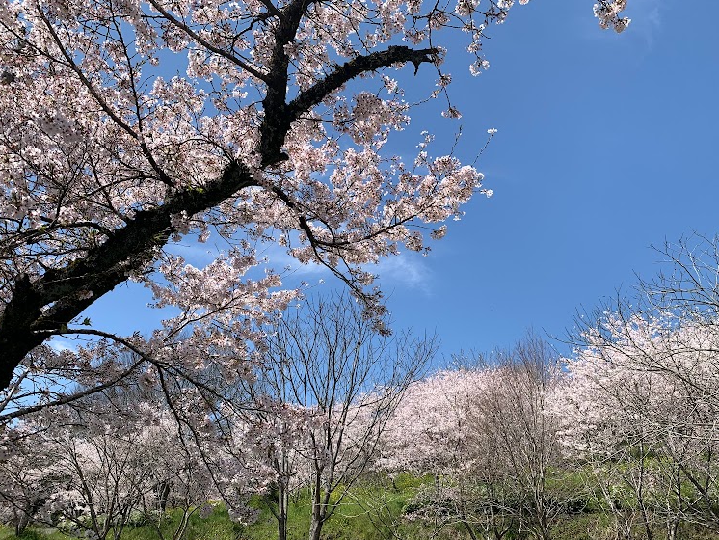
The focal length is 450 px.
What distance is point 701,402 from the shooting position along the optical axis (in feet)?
19.0

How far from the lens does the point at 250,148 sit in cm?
437

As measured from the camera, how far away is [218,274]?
582 cm

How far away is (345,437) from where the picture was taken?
1869 centimetres

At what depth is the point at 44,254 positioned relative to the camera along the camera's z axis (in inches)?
114

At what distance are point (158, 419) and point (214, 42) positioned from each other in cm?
433

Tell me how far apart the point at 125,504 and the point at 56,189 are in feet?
45.2

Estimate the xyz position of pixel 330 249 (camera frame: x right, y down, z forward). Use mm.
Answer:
(-369, -261, 5576)

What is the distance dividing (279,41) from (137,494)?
1368cm

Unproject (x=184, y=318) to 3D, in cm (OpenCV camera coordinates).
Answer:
(-211, 59, 537)

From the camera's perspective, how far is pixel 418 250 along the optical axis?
5.85m

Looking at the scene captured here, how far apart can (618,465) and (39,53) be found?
9.44 meters

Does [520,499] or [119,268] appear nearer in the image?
[119,268]

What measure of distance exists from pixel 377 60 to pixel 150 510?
18723 millimetres

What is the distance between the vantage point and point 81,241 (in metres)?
3.35

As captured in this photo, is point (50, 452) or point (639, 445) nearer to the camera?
point (639, 445)

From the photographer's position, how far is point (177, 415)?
478 centimetres

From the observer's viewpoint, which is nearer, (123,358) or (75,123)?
(75,123)

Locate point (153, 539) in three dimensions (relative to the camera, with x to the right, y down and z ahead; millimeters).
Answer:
(-8274, 10823, 17952)

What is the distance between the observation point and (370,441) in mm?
11302

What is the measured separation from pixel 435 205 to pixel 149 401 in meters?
4.40

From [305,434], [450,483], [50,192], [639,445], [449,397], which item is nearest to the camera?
[50,192]

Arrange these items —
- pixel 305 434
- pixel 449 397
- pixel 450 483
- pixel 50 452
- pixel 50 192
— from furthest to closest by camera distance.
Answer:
1. pixel 449 397
2. pixel 450 483
3. pixel 50 452
4. pixel 305 434
5. pixel 50 192
